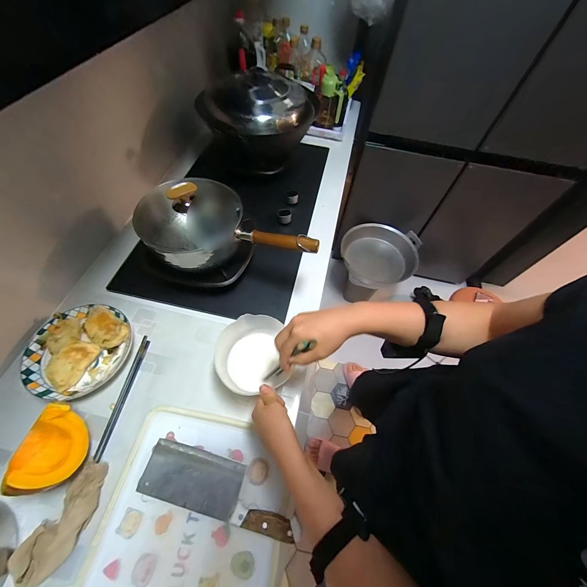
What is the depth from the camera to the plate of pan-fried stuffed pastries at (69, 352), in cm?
53.7
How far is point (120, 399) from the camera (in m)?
0.514
